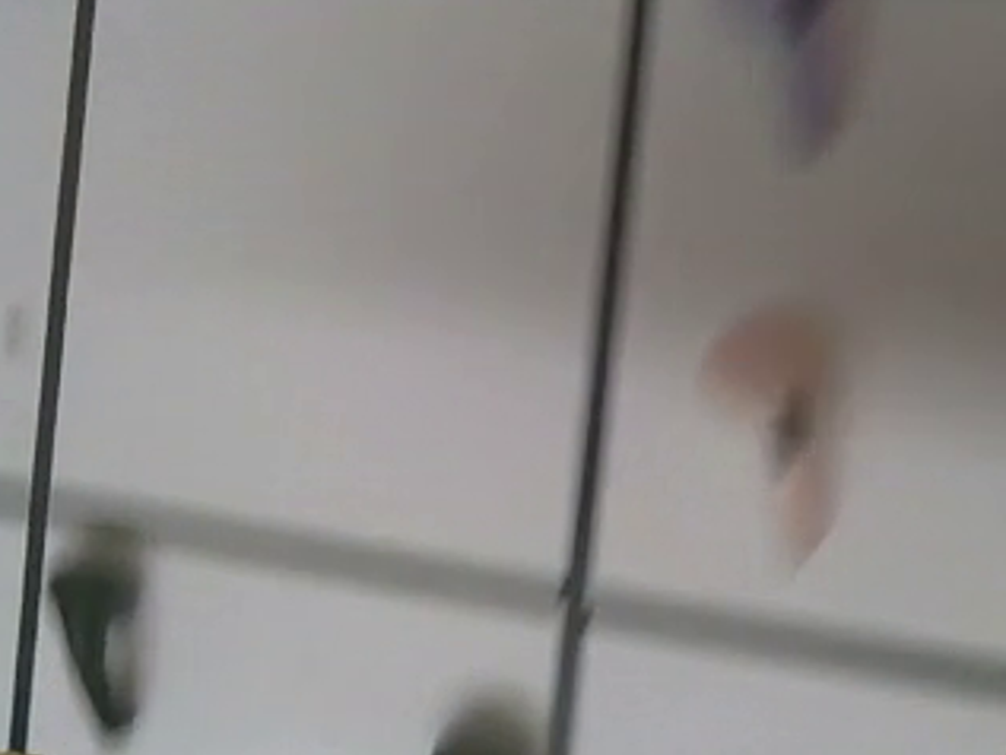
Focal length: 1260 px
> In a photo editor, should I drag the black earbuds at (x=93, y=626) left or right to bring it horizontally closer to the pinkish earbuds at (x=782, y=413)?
Right
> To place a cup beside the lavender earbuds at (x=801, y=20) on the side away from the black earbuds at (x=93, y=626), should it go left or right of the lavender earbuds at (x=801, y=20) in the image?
Right
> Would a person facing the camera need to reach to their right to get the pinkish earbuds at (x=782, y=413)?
No
